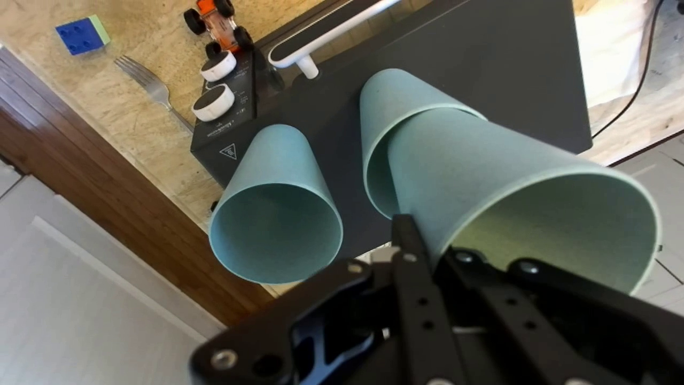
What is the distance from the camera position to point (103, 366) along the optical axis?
1.45 metres

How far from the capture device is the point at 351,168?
390 mm

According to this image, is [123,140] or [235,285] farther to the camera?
[235,285]

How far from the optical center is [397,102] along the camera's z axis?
0.821 feet

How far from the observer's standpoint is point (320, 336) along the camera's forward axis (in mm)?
105

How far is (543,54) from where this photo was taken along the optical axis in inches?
13.75

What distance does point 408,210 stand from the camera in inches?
6.85

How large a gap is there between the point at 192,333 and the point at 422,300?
2084 mm

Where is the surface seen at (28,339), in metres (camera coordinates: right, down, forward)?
(-1.021, 0.465, 1.263)

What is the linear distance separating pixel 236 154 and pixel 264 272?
12.9 centimetres

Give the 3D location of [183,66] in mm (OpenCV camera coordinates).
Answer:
(-211, -168, 511)

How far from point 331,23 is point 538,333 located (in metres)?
0.29

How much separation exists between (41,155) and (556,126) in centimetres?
177.0

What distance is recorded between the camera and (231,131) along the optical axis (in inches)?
13.92

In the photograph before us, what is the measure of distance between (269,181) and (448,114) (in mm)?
111

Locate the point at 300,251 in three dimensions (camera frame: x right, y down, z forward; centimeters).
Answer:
(-3.5, 4.4, 30.9)

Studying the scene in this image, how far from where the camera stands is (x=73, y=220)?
162.1cm

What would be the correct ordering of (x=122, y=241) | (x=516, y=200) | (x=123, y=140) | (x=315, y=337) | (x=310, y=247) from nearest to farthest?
(x=315, y=337) → (x=516, y=200) → (x=310, y=247) → (x=123, y=140) → (x=122, y=241)

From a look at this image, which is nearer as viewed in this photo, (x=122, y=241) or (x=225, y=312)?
(x=122, y=241)

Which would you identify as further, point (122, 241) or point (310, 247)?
point (122, 241)

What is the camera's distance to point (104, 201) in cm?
165.3

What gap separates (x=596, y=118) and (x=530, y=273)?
629 mm

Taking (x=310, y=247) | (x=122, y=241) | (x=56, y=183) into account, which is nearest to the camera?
(x=310, y=247)
